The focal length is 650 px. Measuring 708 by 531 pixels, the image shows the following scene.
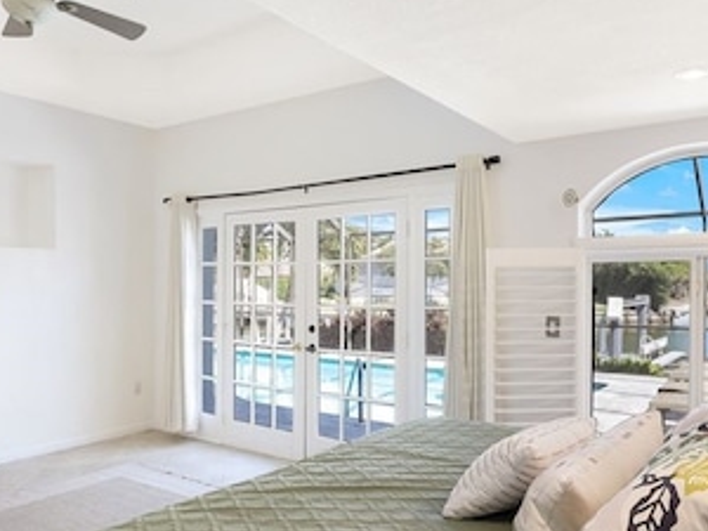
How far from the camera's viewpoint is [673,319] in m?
3.77

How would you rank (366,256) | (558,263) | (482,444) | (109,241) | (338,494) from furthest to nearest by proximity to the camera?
(109,241) > (366,256) > (558,263) > (482,444) > (338,494)

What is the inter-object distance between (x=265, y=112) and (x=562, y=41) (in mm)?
3166

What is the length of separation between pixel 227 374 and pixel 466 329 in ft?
7.74

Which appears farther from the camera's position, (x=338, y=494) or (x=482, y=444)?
(x=482, y=444)

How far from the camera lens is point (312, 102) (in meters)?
5.00

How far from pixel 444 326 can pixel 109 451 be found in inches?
114

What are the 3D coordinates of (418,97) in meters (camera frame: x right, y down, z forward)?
(0.44, -1.13, 4.48)

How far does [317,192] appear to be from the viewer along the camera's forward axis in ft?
16.2

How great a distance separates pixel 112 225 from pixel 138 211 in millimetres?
310

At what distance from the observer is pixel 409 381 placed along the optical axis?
445 cm

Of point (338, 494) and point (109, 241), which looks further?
point (109, 241)

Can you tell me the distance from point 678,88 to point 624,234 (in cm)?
104

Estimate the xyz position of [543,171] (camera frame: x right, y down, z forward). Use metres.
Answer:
(1.17, -0.57, 4.04)

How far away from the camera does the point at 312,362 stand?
4976mm

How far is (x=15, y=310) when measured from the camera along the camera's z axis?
494 centimetres

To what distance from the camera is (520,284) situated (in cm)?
395

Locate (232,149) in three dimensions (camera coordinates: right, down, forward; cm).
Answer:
(-102, -95, 548)

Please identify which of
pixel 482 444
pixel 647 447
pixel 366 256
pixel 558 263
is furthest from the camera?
pixel 366 256

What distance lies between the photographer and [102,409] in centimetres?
552

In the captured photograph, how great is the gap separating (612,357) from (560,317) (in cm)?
44

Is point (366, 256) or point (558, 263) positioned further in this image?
point (366, 256)

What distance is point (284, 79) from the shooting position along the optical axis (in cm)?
473
